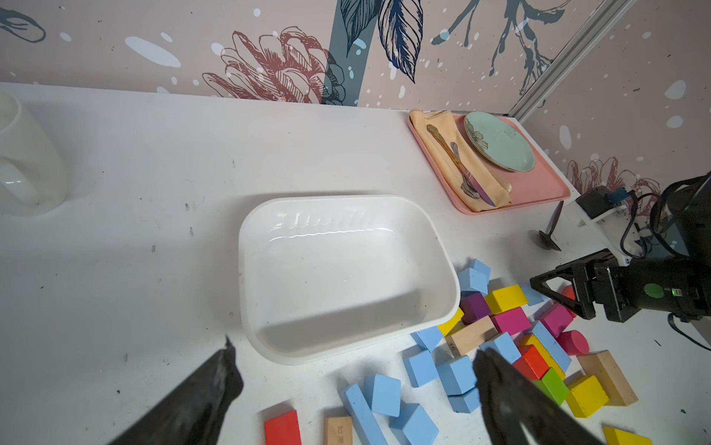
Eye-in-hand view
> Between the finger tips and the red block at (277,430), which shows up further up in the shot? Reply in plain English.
In the shot, the finger tips appear further up.
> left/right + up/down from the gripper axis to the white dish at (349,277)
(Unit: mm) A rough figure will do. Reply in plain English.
The sideways and vertical offset from the gripper's axis to the white dish at (349,277) is 6 mm left and 129 mm down.
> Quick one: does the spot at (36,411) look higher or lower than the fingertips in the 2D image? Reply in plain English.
In the 2D image, the spot at (36,411) appears lower than the fingertips.
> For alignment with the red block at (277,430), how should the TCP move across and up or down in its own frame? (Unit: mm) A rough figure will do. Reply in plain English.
The alignment correction needed for the red block at (277,430) in the gripper frame is 68 mm left and 171 mm down.
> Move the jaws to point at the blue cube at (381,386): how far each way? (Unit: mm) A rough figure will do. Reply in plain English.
The planar move that aligns the end effector with the blue cube at (381,386) is 28 mm right and 169 mm down.
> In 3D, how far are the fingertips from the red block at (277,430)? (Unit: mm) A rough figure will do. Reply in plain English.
The straight-line distance between the gripper tips and the red block at (277,430) is 193 mm.
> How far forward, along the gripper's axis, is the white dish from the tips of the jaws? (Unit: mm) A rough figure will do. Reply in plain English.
The remaining forward travel before the fingers are even with the white dish is 201 mm.
